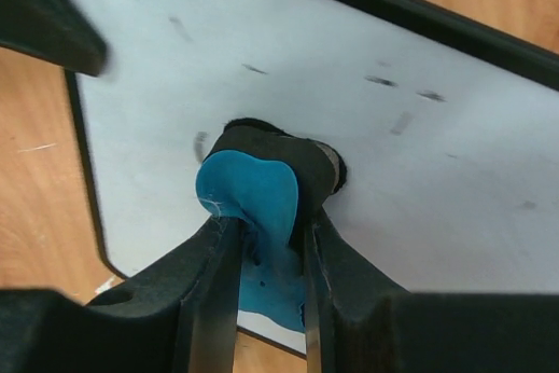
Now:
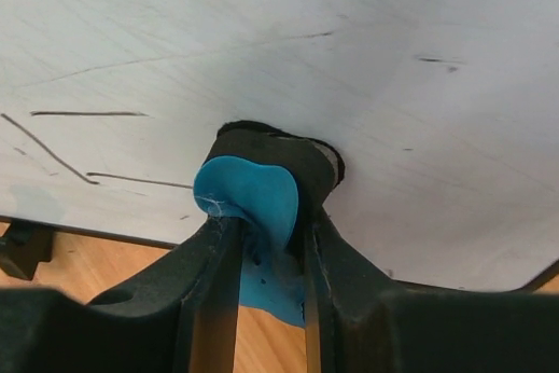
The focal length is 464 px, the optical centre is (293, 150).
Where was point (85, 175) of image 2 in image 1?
hidden
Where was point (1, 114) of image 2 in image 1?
hidden
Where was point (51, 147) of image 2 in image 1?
hidden
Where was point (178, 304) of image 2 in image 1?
on the gripper
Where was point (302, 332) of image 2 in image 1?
on the gripper
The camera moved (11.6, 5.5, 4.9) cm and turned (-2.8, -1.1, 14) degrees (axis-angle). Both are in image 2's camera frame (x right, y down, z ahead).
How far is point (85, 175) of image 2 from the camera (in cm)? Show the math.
In image 1: hidden, so can't triangulate
Depth by eye ≈ 16.8 cm
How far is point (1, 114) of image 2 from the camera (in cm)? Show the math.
In image 1: hidden, so can't triangulate
Depth by eye ≈ 14.5 cm
